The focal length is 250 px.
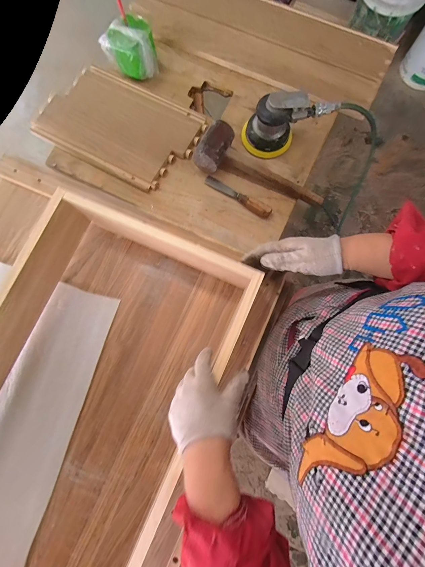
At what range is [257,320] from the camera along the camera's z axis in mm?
468

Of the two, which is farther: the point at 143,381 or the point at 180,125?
the point at 180,125

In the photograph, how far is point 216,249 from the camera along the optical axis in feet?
1.611

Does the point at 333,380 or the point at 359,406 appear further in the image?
the point at 333,380

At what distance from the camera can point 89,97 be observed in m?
0.637

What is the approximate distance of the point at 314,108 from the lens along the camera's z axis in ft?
1.814

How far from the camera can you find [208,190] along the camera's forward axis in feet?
1.935

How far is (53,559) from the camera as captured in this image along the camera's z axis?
0.440 meters

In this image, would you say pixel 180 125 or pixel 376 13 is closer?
pixel 180 125

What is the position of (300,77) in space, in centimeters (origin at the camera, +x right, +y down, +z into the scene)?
(22.3, -52.5, 63.9)

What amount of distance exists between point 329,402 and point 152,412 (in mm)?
361

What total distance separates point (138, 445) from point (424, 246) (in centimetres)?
54.0

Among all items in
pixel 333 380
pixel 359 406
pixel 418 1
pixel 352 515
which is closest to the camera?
pixel 352 515

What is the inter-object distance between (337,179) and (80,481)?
1.729 meters

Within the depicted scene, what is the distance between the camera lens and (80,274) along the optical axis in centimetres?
51.0

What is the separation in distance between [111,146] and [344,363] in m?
0.666

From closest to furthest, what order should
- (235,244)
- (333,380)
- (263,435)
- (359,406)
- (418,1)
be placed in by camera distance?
(359,406)
(333,380)
(263,435)
(235,244)
(418,1)

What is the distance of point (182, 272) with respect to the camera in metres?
0.503

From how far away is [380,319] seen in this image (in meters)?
0.218

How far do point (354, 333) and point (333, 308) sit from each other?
0.112 metres

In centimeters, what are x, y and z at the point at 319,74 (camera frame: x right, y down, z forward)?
(27.5, -53.6, 64.1)

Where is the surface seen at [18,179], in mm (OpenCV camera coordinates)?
(-419, -224, 541)

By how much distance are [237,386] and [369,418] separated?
0.200 m
